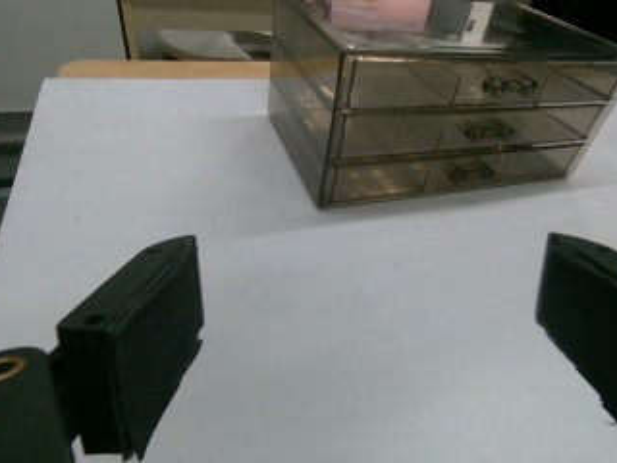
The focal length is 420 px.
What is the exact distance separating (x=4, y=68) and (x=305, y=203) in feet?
4.293

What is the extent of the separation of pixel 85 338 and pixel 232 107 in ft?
1.092

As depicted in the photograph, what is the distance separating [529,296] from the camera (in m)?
0.246

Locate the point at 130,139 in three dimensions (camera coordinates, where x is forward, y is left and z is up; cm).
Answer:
(31.2, 13.1, 6.7)

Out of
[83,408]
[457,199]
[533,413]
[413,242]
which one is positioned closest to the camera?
[83,408]

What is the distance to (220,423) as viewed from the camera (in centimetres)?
17.4

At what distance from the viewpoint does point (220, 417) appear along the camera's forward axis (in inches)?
6.92

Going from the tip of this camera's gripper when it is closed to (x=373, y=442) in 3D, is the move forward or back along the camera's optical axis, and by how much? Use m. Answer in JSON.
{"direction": "forward", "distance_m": 0.062}

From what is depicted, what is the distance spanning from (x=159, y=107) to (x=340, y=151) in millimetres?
182

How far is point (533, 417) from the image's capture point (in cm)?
19.0

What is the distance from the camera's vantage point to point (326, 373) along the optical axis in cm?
19.6

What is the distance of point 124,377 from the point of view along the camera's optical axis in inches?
2.55

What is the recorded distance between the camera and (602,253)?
8.2cm

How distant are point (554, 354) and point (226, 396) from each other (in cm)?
17.1

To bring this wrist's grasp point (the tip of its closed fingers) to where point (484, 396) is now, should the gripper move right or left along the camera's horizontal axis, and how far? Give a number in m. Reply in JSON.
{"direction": "right", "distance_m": 0.070}

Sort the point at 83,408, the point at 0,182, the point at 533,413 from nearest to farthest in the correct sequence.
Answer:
the point at 83,408 → the point at 533,413 → the point at 0,182

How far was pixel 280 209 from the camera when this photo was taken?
10.90 inches

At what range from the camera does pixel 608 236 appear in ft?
0.981

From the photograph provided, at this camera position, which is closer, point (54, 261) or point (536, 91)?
point (54, 261)

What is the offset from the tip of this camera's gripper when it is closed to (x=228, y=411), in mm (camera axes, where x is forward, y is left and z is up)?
(65, 48, -69)

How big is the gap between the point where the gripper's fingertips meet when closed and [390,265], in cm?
14.4

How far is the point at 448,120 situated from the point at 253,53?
72.06 inches

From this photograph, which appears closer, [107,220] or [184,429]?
[184,429]

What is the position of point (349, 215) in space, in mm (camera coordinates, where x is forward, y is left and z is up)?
(281, -28, 11)

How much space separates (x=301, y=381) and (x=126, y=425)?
13.4cm

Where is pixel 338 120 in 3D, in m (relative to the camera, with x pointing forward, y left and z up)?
(0.238, -0.017, 0.063)

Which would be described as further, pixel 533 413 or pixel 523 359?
pixel 523 359
